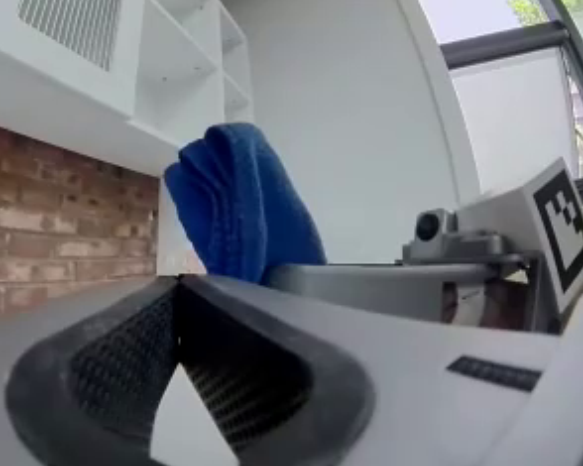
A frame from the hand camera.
I'd like the distance from the camera to the cloth at (238, 197). A rough figure will do. Reply in plain English. Answer: Roughly 121 mm.
does the camera sit more than 1600 mm from the spot at pixel (173, 52)
Reply YES or NO. Answer: NO
What depth would a depth sensor at the camera report for the spot at pixel (117, 225)? A rough figure will do. Reply in plain English. Answer: 783 mm.
